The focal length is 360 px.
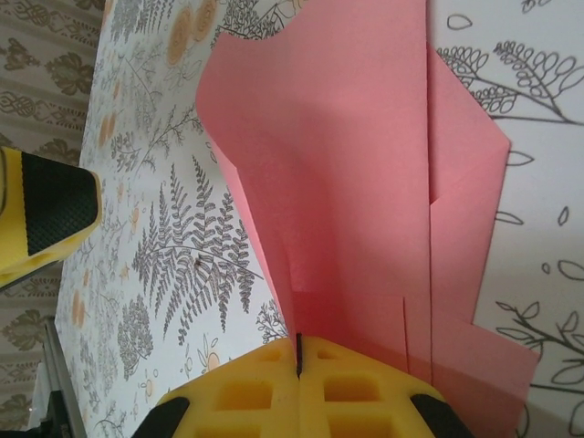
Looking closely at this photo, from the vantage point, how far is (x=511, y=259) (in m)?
0.069

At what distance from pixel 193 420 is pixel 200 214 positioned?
0.132m

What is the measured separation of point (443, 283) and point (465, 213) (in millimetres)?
16

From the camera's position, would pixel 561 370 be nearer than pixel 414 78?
Yes

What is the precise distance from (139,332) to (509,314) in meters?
0.223

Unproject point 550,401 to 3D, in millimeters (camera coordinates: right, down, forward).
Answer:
(45, 32, 62)

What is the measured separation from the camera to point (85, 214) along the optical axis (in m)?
0.099

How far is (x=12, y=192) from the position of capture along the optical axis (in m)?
0.097

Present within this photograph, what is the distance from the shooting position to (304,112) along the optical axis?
117 millimetres

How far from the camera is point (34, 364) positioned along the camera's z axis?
0.587 metres

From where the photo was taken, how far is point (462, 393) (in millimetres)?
72

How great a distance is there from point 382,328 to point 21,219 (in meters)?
0.101

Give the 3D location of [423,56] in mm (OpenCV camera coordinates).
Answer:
(32, -40, 87)

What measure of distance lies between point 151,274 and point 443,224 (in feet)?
0.639

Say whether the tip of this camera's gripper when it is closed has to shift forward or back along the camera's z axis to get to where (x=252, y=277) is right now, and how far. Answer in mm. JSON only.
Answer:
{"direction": "forward", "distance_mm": 44}

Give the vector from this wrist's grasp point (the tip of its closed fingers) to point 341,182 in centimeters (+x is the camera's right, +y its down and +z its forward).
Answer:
(1.2, -4.6, 0.8)

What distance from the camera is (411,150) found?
8.6cm

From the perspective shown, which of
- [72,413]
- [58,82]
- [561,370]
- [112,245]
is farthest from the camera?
[58,82]

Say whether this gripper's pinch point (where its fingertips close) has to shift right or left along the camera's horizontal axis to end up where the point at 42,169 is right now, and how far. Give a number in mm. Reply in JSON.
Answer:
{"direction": "left", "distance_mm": 72}

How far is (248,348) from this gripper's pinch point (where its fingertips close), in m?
0.046

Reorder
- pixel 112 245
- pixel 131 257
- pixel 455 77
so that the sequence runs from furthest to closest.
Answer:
pixel 112 245 → pixel 131 257 → pixel 455 77

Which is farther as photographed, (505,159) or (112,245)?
(112,245)

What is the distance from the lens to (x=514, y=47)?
0.241 ft

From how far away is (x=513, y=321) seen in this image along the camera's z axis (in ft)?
0.222

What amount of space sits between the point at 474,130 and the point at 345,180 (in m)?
0.035

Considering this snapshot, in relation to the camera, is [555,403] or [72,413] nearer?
[555,403]

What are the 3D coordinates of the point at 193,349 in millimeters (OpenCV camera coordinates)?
(-48, 62, 168)
